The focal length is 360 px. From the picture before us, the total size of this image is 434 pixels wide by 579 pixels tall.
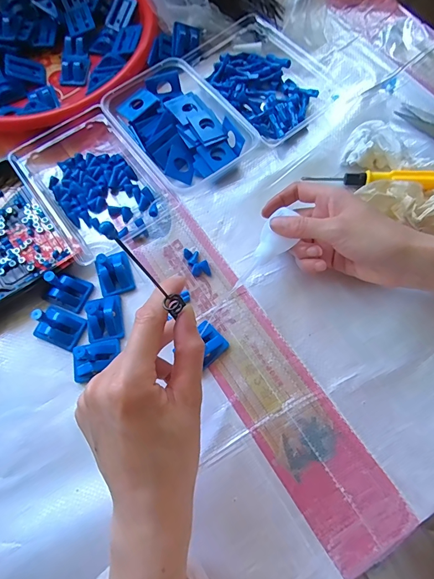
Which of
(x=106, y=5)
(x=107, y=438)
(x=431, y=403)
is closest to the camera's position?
(x=107, y=438)

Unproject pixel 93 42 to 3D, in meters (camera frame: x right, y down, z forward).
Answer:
(-0.165, -0.331, 0.488)

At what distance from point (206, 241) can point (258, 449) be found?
0.684ft

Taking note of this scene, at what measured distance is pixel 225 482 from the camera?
0.995ft

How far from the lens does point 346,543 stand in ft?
0.933

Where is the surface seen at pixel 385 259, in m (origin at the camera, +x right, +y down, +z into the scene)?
(0.140, -0.025, 0.303)

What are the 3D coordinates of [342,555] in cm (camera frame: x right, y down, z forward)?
(9.7, 20.6, 28.3)

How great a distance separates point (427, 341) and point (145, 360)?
0.267 metres

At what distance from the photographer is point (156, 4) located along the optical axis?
0.475 metres

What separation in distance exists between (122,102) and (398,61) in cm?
35.0

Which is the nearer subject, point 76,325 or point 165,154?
point 76,325

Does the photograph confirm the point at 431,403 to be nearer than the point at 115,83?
Yes

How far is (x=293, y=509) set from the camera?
29.6 centimetres

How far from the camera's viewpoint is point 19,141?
451 mm

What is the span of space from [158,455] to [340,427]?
0.178 meters

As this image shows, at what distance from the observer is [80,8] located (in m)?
0.493

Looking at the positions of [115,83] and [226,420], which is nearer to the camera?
[226,420]

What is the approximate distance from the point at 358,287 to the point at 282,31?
333 mm

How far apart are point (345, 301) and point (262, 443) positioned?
0.154 meters

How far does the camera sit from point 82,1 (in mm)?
495

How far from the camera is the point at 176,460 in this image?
21.1cm

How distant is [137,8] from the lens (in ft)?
1.624

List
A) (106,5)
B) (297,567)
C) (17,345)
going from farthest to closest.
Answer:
1. (106,5)
2. (17,345)
3. (297,567)
